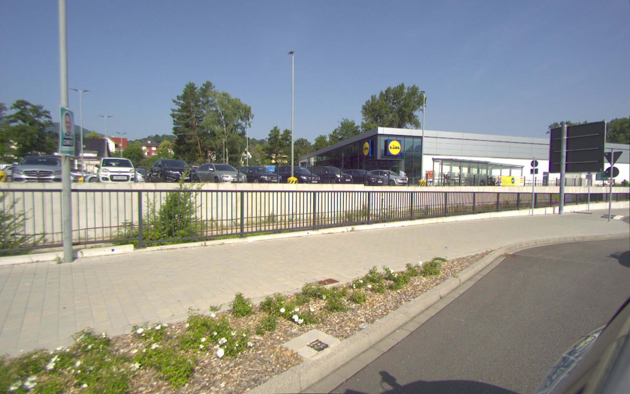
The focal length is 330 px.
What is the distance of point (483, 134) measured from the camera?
44427 millimetres

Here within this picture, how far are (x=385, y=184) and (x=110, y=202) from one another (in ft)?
59.9

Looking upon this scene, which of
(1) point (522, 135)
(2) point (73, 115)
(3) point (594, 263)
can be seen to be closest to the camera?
(2) point (73, 115)

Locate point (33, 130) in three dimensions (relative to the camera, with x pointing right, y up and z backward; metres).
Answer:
(-64.06, 13.91, -75.33)

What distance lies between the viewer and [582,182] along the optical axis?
1765 inches

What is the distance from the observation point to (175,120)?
72692 mm

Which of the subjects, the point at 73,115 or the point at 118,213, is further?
the point at 118,213

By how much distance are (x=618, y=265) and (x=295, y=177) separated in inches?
610

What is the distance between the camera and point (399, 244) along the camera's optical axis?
8.64 metres

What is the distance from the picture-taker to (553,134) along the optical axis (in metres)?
21.8

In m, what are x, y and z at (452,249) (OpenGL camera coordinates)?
(3.57, -1.35, -8.19)

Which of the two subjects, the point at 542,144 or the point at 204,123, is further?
the point at 204,123

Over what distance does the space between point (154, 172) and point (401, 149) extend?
3193 centimetres

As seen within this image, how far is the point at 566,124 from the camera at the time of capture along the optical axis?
68.1ft

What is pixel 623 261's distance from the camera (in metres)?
7.41

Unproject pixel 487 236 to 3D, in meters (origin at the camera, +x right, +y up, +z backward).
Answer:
(5.62, -1.32, -10.34)

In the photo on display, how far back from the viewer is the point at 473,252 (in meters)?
7.77

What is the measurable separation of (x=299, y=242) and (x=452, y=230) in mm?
5969

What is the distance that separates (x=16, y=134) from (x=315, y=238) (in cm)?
9076

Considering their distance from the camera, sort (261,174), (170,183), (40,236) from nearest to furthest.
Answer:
(40,236)
(170,183)
(261,174)

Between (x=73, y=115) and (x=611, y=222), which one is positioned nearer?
(x=73, y=115)

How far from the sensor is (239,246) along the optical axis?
786 cm

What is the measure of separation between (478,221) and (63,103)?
1471 centimetres
